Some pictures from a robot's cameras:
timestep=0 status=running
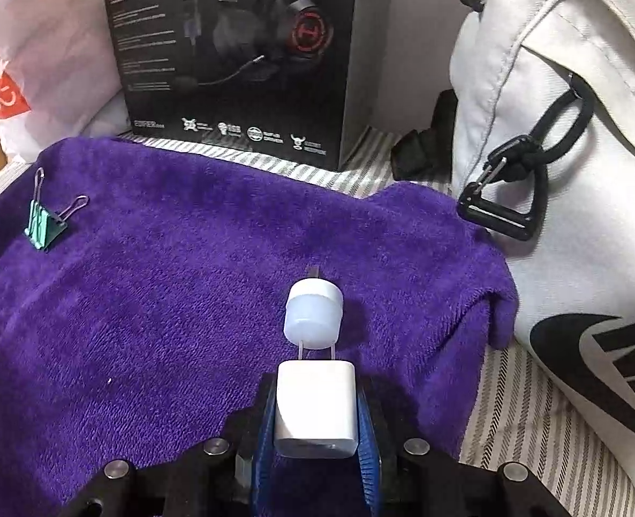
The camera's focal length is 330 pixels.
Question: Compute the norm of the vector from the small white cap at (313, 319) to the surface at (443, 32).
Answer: 238 mm

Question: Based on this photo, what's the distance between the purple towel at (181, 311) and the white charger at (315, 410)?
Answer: 84 mm

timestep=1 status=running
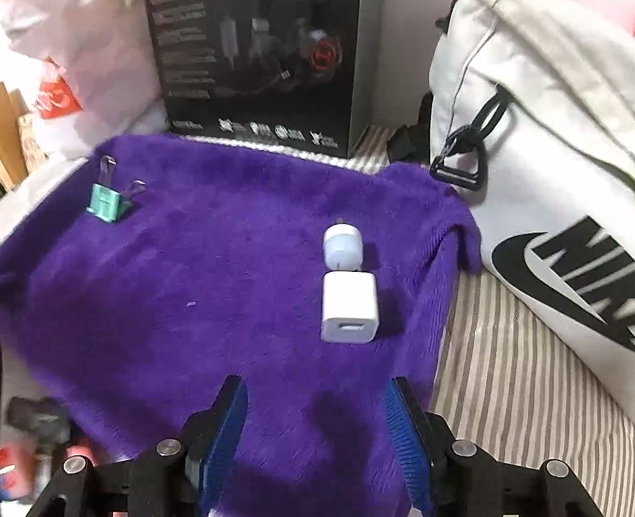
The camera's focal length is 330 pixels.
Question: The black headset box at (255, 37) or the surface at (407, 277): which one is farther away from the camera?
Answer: The black headset box at (255, 37)

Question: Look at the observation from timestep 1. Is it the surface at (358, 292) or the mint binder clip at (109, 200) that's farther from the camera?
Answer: The mint binder clip at (109, 200)

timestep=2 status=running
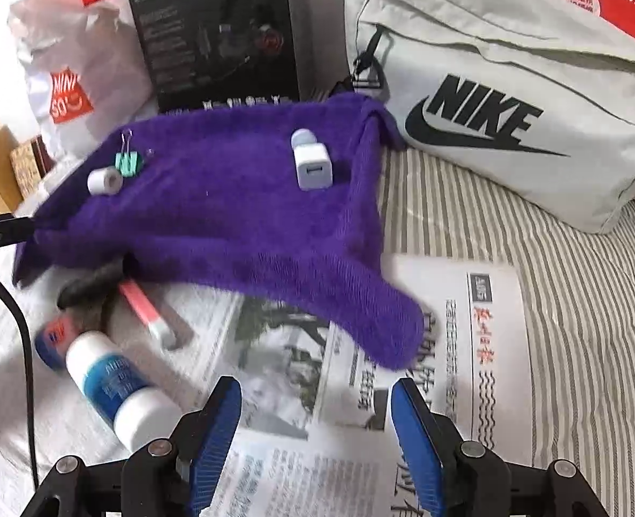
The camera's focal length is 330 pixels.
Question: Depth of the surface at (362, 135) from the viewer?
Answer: 278 mm

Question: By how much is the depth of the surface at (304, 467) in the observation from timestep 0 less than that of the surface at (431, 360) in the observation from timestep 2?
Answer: 56 mm

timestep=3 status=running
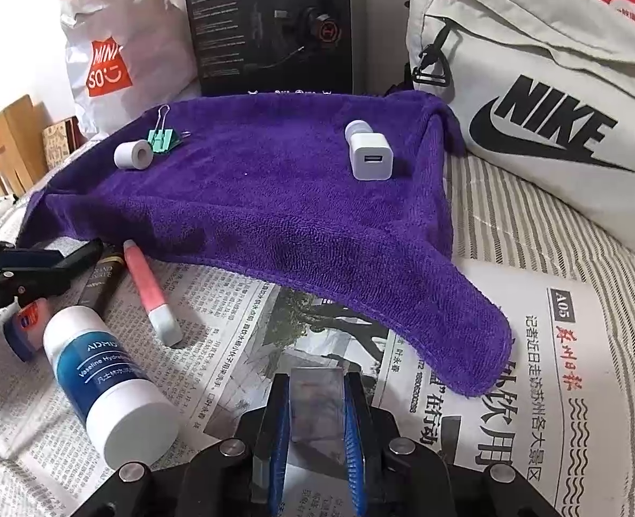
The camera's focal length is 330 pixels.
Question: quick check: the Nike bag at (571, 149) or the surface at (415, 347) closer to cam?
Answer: The surface at (415, 347)

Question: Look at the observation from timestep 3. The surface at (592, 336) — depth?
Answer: 116 mm

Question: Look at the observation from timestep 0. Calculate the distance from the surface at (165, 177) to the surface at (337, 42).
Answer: 128 mm

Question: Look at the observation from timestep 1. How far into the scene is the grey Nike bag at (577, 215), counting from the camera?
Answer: 128 mm

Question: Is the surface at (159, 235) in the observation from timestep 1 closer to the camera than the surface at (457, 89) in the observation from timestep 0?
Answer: Nope

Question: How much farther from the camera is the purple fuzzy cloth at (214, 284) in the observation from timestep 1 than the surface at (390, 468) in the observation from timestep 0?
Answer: 129 mm

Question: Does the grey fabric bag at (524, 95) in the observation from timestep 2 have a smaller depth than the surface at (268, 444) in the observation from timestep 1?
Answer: Nope

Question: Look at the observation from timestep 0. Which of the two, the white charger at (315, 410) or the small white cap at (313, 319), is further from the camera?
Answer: The small white cap

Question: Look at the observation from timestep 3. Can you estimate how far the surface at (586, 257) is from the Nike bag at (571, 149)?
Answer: 80 mm

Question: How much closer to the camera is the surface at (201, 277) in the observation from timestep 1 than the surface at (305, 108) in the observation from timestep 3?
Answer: 103 mm

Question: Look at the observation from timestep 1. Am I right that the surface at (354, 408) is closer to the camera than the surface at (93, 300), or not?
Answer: Yep

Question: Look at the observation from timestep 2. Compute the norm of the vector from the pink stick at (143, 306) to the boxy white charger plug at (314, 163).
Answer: 159 mm

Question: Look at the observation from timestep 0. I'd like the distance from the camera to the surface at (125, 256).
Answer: 166 mm

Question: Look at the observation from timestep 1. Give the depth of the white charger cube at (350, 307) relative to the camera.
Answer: 158 mm

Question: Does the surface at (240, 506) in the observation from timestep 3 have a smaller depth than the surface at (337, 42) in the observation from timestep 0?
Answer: Yep

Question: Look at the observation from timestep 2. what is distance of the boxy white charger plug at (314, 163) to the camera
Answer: 246 mm

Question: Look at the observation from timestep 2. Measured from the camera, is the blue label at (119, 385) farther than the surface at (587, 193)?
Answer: Nope

